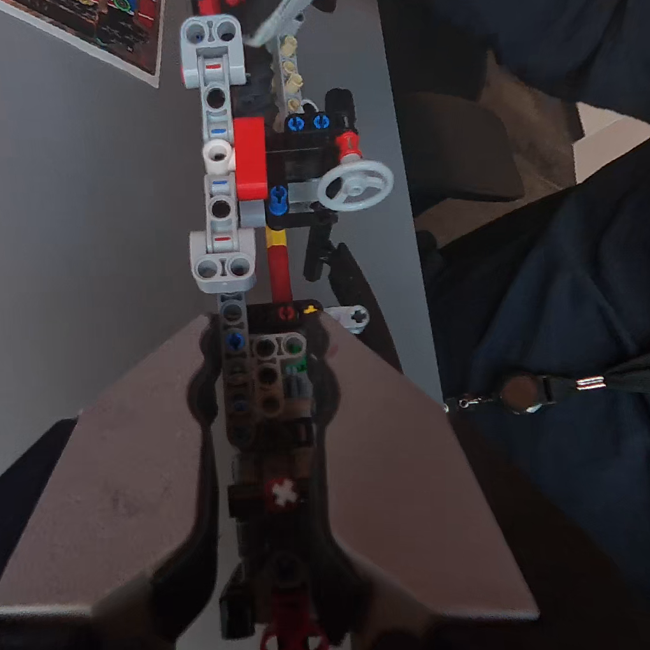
Seen from the camera, of point column 499, row 83 and the grey steering wheel @ column 355, row 185 the further one is point column 499, row 83.
The range from the camera to the long toy brick model @ column 248, row 158 is 14 cm.
Point column 483, row 120 lies at roughly 54 cm from the camera.
The grey steering wheel @ column 355, row 185 lies at a distance from the long toy brick model @ column 248, row 158 of about 3 cm.
Point column 471, row 480 sits 8 cm from the camera.
From the camera's viewpoint, the farther of point column 575, row 257 and point column 485, row 103 is point column 485, row 103.
Relative to the camera, point column 81, row 2 sits at a depth of 23 cm.
The actual distance between point column 471, row 480 and point column 485, row 103 is close to 233 cm.
